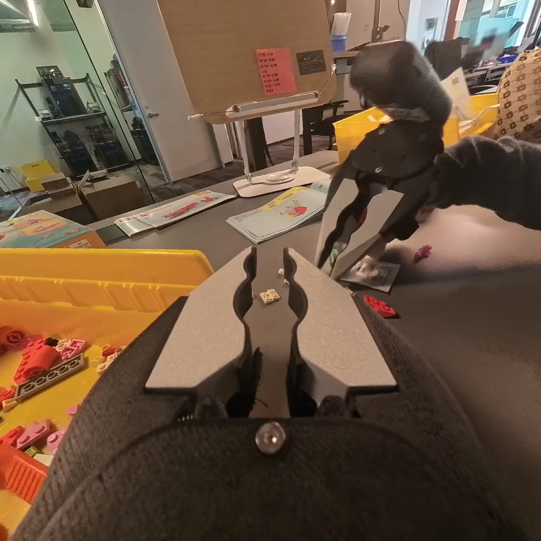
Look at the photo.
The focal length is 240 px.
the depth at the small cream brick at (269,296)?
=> 25.4 cm.
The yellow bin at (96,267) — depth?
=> 17.6 cm.
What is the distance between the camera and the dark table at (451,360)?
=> 17.4 cm.
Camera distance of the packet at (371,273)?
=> 26.6 cm.
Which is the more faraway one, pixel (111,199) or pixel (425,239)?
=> Pixel (111,199).
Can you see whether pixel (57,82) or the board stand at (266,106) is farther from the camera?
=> Pixel (57,82).
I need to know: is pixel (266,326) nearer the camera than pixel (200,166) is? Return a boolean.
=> True
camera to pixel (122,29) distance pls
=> 294.8 cm.
